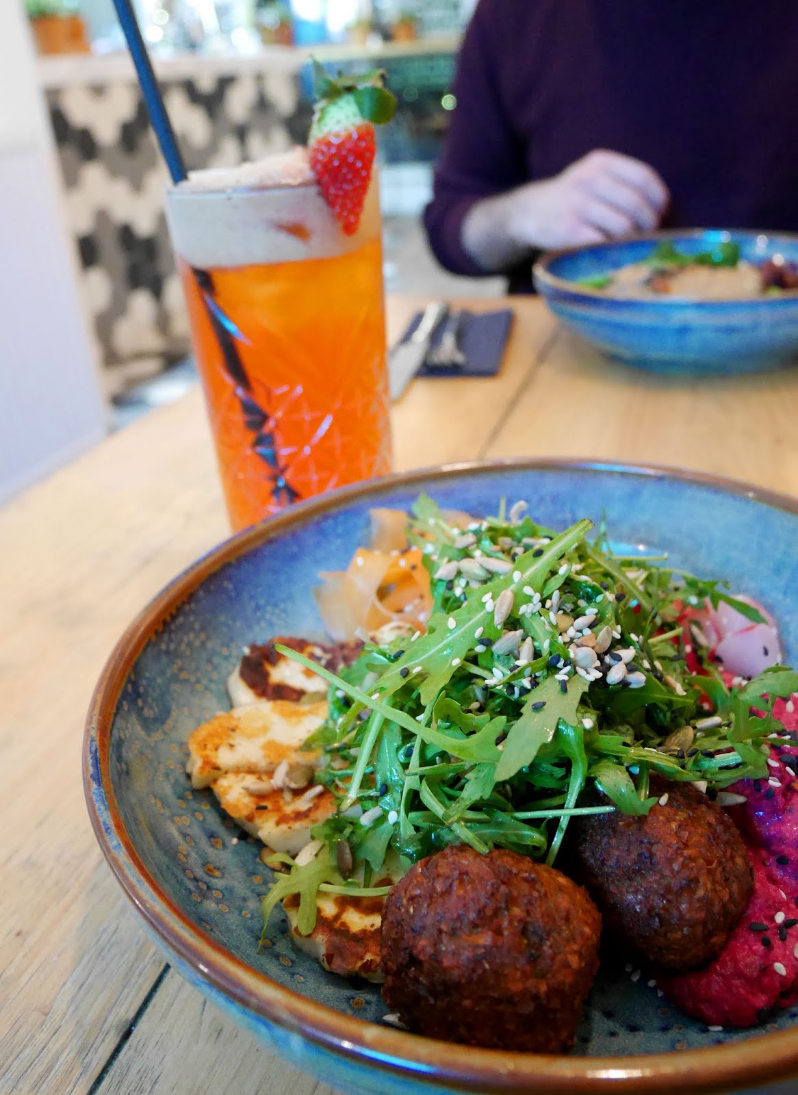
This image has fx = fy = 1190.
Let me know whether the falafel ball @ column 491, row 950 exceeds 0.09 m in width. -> no
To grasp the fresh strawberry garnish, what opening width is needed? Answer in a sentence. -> It's about 0.02 m across.
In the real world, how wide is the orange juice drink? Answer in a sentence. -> I'd say 0.07 m.
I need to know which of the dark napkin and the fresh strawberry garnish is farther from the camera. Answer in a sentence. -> The dark napkin, it's more distant.
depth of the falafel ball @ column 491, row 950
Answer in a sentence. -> The depth is 0.28 m.
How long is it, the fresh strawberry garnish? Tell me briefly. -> Maybe 0.05 m.
